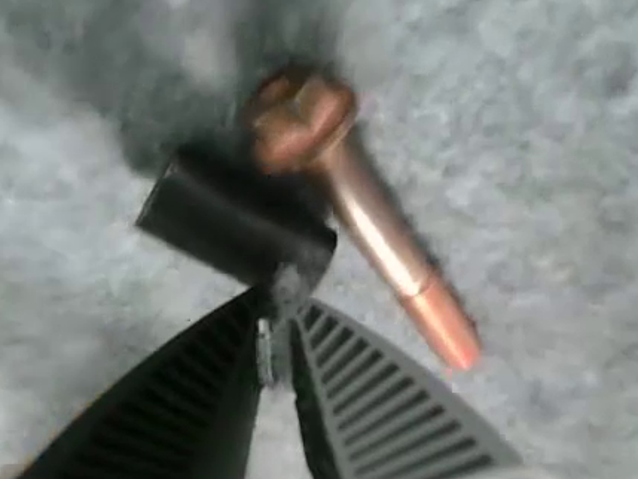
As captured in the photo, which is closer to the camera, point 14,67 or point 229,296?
point 14,67

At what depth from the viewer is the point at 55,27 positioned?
11.1 cm

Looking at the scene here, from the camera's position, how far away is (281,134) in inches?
4.16

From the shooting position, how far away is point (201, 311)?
0.483 feet

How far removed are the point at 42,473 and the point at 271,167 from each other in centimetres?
5.6

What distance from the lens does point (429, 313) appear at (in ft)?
0.44

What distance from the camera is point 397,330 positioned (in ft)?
0.48

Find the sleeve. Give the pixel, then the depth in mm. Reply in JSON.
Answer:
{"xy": [232, 225], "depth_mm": 119}

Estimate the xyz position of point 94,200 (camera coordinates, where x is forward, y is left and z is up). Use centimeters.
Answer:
(13.1, 4.4, 0.8)

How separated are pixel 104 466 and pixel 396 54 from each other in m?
0.07

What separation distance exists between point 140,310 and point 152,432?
2.34 inches

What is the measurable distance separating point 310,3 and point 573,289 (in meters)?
0.08

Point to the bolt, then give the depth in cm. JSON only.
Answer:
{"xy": [354, 203], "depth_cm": 11.8}

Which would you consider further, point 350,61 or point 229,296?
point 229,296

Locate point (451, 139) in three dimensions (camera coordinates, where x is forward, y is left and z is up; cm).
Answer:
(11.8, -2.3, 1.8)

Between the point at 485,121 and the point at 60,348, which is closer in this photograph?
the point at 485,121

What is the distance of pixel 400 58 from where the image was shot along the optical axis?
0.11 meters

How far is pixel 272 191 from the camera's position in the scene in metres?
0.12

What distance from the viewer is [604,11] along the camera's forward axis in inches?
4.08
